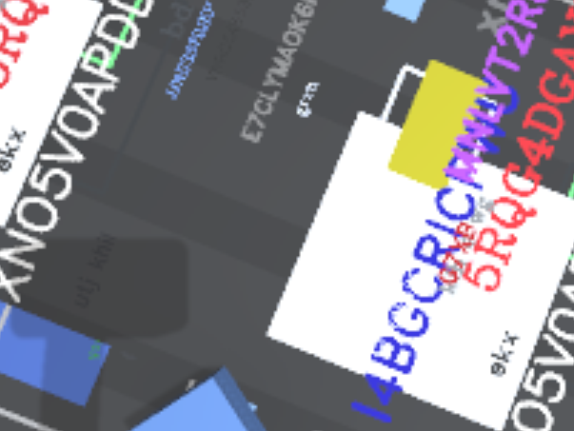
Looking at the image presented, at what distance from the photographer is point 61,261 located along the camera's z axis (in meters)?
0.238

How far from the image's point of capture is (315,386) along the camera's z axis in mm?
232

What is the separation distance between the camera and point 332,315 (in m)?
0.234

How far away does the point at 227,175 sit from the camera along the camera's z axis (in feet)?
0.782

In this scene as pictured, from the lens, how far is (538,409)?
229mm

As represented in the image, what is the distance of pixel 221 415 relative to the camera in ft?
0.672

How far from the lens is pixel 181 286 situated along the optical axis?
236 millimetres

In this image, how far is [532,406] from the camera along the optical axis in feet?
0.753

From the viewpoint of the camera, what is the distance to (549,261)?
0.233 metres
